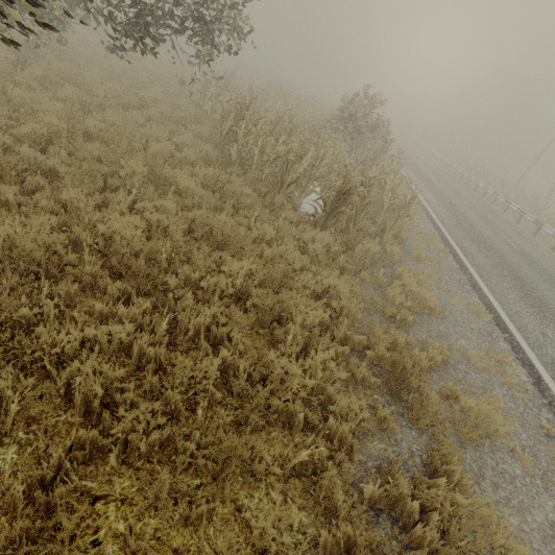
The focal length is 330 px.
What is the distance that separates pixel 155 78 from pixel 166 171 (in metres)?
12.4

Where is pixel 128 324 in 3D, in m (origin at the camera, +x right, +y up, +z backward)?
(-1.68, -0.53, -3.67)

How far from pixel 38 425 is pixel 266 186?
7882 millimetres

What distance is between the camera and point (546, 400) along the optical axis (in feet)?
19.4

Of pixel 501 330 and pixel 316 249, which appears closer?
pixel 316 249

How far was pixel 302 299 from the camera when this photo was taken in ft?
17.4

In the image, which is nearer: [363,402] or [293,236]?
[363,402]

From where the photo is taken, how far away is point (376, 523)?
3.19 meters

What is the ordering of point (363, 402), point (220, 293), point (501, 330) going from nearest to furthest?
point (363, 402), point (220, 293), point (501, 330)

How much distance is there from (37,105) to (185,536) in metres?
9.23

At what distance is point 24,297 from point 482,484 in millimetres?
5447

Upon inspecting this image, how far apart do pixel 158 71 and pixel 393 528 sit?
76.5ft

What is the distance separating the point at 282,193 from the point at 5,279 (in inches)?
249

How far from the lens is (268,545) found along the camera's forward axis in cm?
255

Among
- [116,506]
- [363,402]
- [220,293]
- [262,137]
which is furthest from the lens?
[262,137]

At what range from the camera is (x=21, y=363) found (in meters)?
2.88

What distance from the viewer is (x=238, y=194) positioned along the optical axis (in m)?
7.71

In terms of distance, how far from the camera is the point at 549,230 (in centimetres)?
1873

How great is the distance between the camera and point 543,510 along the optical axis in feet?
13.2

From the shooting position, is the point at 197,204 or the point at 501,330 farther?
the point at 501,330

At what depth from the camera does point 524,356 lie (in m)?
6.84

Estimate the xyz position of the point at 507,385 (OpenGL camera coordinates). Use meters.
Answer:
(3.89, -1.83, -5.94)

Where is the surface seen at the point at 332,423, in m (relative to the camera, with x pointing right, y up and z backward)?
(0.58, -1.57, -3.68)
